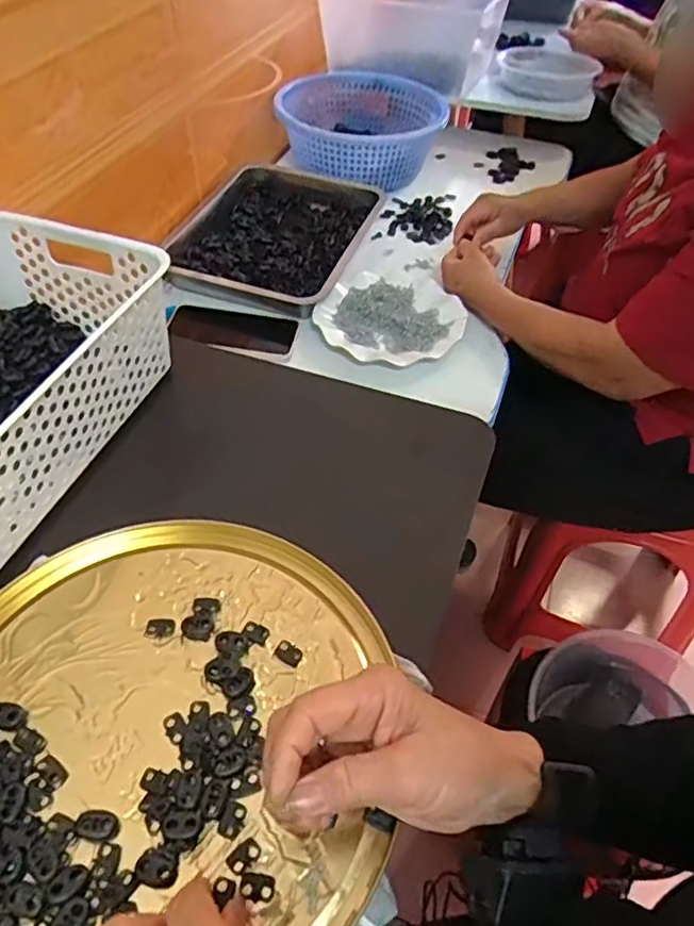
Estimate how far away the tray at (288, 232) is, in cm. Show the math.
Endpoints: (167, 279), (384, 197)
True span: about 33.1 cm
Apparent span = sqrt((384 - 167)^2 + (279 - 197)^2) = 232 px
Focal length: about 650 px
Distance from the camera = focal length * true span / apparent span = 650 * 33.1 / 232 = 92.7 cm
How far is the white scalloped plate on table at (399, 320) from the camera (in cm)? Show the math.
Endpoints: (311, 317), (468, 316)
True span: about 20.0 cm
Apparent span = sqrt((468 - 311)^2 + (317 - 316)^2) = 157 px
Distance from the camera = focal length * true span / apparent span = 650 * 20.0 / 157 = 82.8 cm
